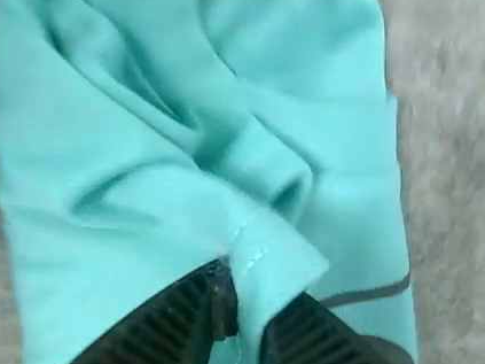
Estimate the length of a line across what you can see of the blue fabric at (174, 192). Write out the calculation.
Real size ≈ 10.8 cm
Edge pixels: (3, 213), (397, 166)
Apparent size = √((397 - 3)² + (213 - 166)²) = 397 px
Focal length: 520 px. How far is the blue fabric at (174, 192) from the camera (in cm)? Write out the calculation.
Distance = focal length · real size / apparent size = 520 · 10.8 / 397 = 14.1 cm
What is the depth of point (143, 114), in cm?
13.2
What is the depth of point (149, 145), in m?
0.131
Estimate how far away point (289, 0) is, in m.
0.136
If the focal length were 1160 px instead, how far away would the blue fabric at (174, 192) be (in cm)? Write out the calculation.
Distance = focal length · real size / apparent size = 1160 · 10.8 / 397 = 31.6 cm
